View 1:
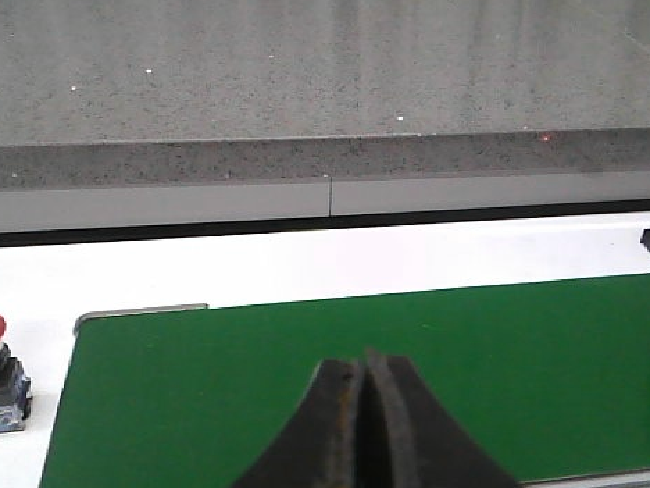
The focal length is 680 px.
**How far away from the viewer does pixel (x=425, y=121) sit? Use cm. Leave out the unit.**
59.7

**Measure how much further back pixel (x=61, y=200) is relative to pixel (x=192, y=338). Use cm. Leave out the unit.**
18.3

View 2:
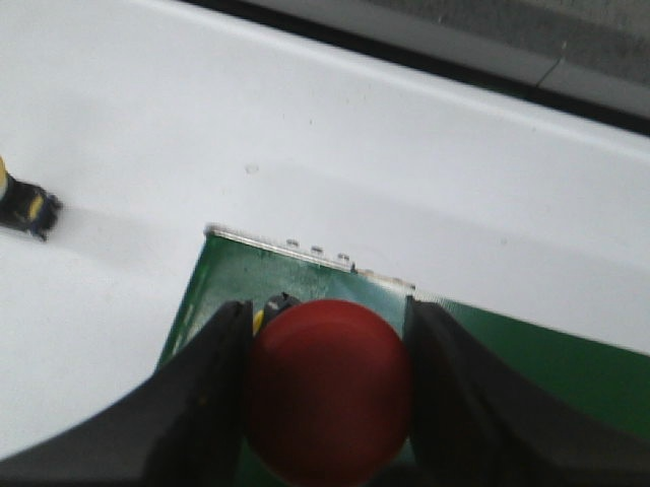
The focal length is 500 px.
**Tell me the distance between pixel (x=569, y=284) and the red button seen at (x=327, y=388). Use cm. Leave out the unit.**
27.8

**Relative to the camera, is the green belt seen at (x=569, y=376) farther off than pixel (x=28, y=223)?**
No.

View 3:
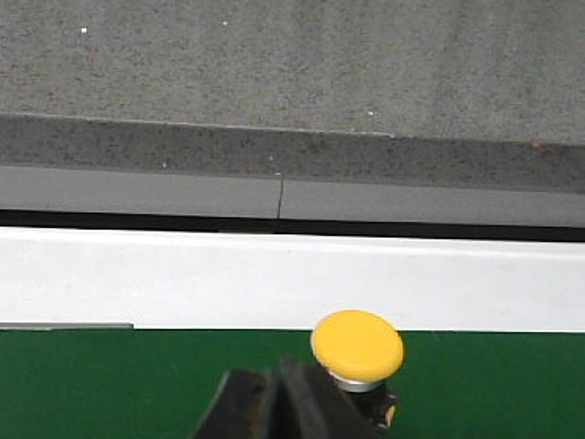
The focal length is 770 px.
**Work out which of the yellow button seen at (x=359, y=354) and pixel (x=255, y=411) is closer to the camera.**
pixel (x=255, y=411)

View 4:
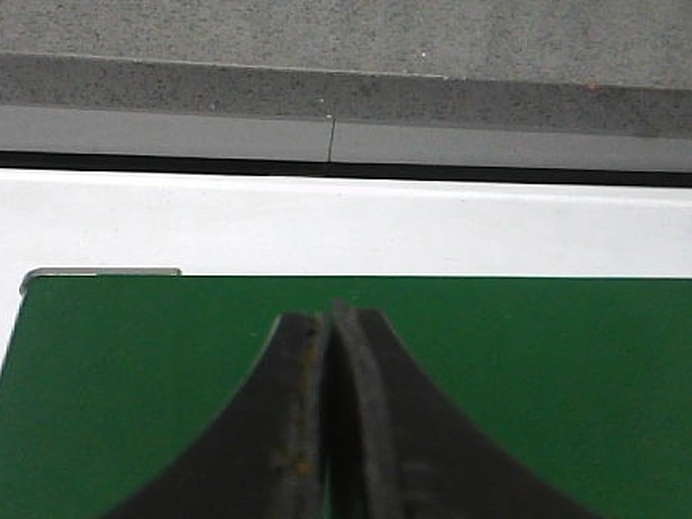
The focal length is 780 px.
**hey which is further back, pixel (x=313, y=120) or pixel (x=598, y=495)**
pixel (x=313, y=120)

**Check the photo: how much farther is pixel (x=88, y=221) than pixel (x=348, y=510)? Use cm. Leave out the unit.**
44.9

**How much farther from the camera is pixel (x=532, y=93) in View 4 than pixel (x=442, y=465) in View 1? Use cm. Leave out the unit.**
48.8

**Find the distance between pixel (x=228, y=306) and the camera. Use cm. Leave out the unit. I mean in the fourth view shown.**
40.3

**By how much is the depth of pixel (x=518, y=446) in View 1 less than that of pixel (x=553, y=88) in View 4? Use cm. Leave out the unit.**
22.4

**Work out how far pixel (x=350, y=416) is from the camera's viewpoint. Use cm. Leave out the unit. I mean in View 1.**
9.5

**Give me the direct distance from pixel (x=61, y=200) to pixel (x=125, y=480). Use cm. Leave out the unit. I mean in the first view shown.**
32.8

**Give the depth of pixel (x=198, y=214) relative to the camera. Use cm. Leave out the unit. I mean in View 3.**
60.6

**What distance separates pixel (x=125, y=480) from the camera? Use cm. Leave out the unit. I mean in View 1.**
33.0

